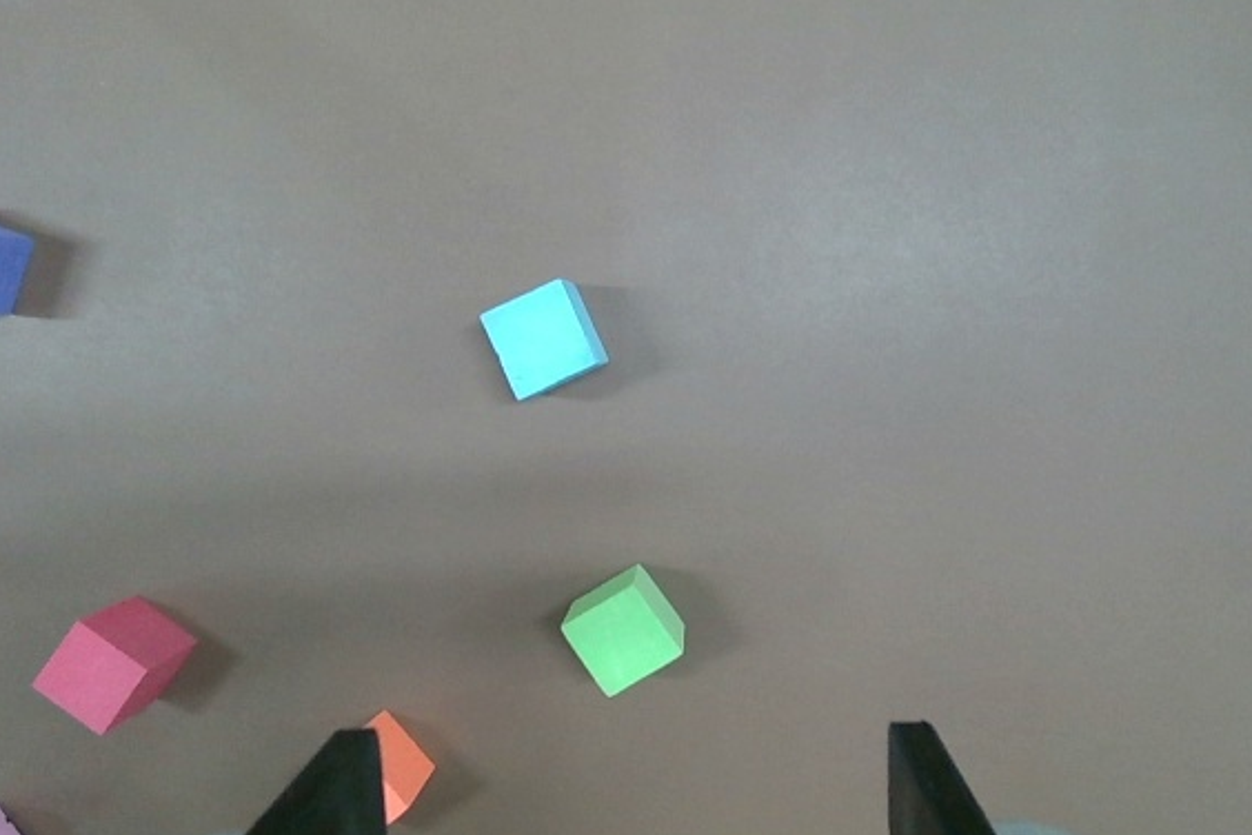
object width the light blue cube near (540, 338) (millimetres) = 65
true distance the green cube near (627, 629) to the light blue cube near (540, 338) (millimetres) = 202
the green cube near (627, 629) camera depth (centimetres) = 58
